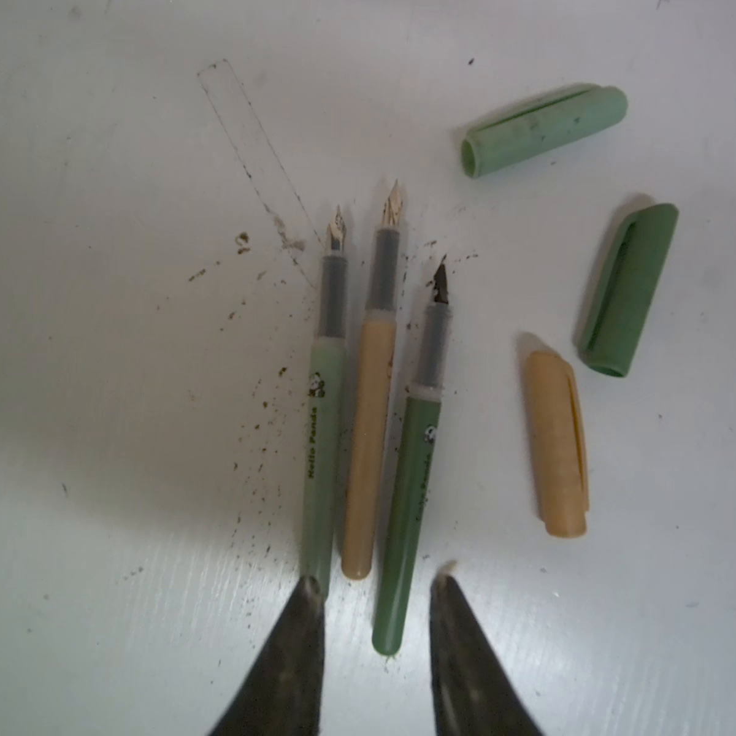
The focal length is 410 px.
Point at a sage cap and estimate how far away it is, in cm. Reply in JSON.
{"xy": [543, 130], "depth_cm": 13.8}
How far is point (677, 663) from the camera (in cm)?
14.3
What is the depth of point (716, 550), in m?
0.145
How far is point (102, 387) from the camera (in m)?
0.140
